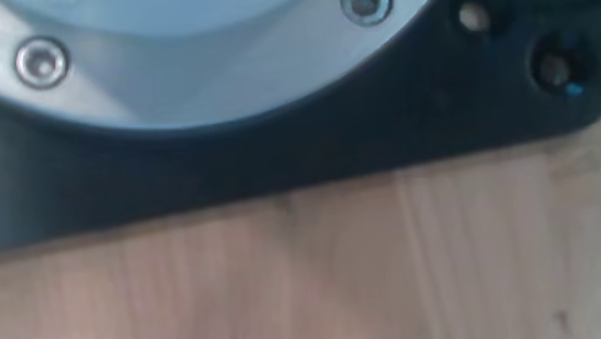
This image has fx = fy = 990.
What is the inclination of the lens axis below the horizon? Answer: 82°
